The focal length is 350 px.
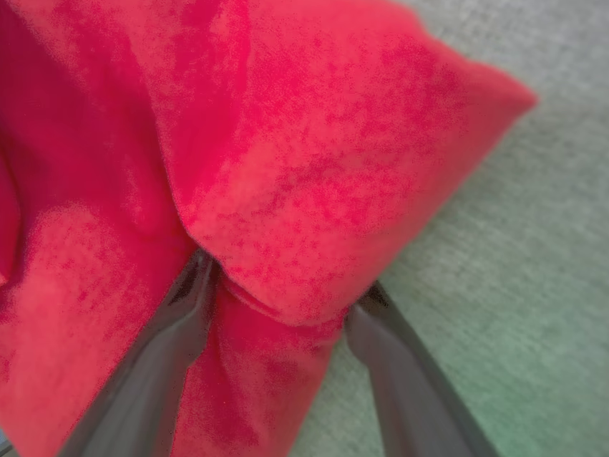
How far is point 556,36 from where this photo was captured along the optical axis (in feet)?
0.218

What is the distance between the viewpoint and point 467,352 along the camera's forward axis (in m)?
0.076

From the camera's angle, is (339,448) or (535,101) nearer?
(535,101)

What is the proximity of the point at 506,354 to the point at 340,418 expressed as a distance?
0.042 meters

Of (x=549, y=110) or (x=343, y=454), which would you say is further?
(x=343, y=454)

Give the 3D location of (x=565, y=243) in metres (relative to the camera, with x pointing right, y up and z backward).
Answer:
(0.049, -0.003, -0.070)

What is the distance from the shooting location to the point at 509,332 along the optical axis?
0.241ft

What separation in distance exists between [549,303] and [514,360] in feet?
0.045

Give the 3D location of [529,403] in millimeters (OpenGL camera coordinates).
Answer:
(46, -36, -74)

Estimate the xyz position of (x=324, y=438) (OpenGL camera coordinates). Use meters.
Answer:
(0.005, -0.056, -0.091)

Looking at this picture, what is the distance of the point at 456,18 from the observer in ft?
0.229

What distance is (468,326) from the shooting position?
0.075 m

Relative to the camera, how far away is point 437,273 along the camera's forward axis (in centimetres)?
7.6

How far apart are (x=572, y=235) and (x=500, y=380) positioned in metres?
0.032

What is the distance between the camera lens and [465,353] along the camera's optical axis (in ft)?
0.249

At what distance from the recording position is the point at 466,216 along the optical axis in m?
0.074

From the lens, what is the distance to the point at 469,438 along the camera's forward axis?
60 millimetres

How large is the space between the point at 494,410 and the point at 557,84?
66 mm

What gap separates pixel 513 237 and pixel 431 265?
0.052ft
